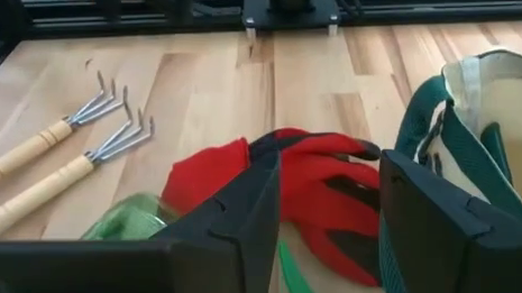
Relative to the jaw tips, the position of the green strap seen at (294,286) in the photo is lower.
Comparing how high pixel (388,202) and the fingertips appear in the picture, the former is lower.
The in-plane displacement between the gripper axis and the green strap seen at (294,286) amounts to 0.012 metres left and 0.135 metres down.
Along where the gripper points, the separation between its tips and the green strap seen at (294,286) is 0.080 metres.
